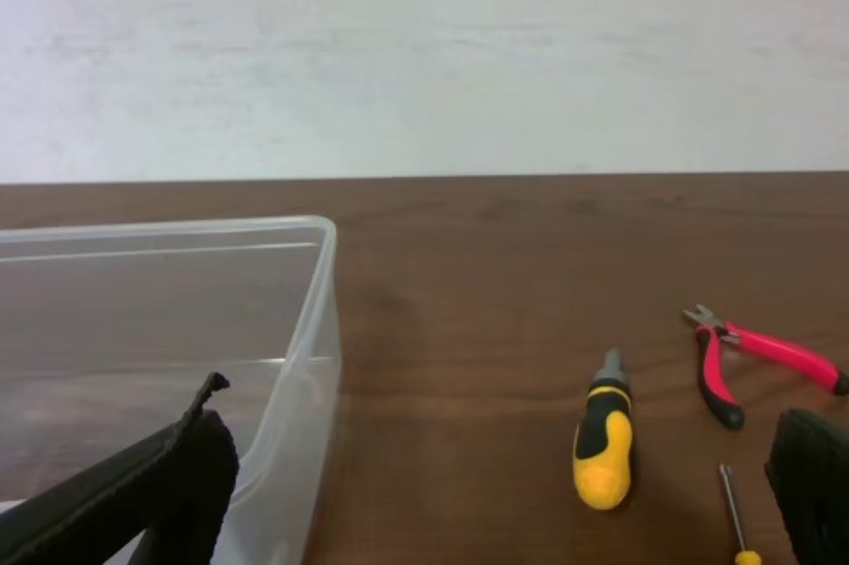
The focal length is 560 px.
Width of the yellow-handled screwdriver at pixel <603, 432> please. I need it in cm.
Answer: About 2.6 centimetres.
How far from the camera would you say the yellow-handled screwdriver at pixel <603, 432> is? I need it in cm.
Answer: About 27.3 centimetres.
